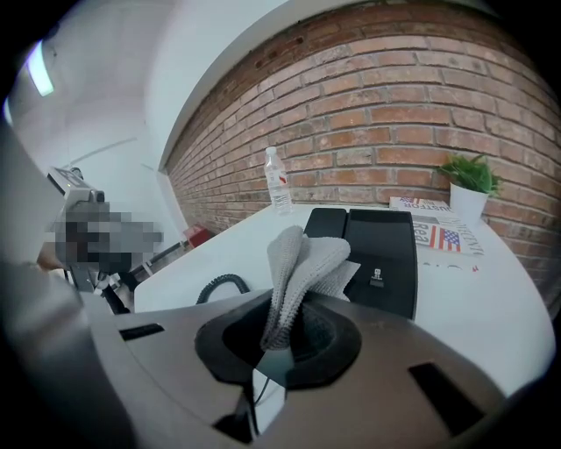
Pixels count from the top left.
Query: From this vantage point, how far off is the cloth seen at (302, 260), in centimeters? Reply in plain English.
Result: 10.3 cm, roughly.
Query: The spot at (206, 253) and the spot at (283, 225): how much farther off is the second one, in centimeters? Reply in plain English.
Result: 7.0 cm more distance.
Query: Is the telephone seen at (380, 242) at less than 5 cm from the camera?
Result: no
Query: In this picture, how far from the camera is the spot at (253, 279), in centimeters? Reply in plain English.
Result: 22.0 cm.
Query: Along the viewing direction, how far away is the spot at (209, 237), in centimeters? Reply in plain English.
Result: Somewhere near 122.6 cm.
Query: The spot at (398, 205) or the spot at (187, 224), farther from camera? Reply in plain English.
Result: Farther: the spot at (187, 224)
